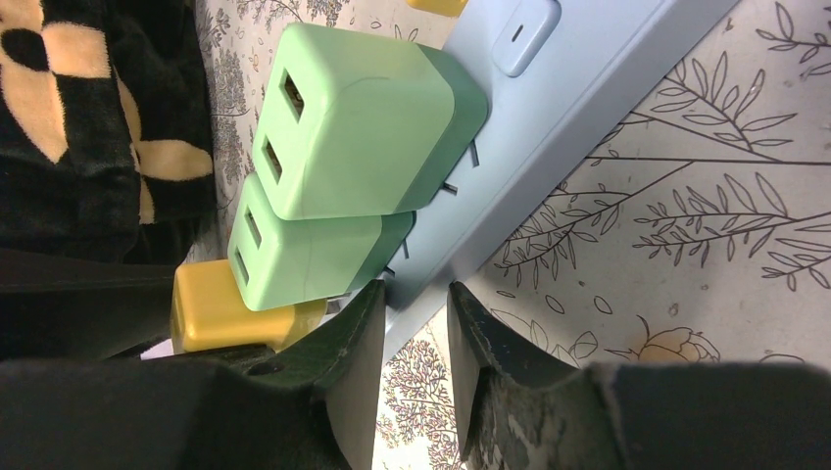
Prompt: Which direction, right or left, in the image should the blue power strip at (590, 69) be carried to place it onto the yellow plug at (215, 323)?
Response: left

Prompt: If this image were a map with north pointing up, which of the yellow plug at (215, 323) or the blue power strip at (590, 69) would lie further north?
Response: the blue power strip

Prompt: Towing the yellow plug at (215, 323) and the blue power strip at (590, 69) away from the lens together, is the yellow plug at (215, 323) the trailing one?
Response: no

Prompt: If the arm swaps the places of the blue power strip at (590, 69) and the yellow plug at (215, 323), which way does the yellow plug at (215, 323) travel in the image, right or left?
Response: right

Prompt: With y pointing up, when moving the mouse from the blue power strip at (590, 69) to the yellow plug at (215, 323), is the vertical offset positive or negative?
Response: negative

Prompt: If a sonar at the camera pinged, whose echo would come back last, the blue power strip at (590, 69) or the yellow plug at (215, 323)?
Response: the yellow plug

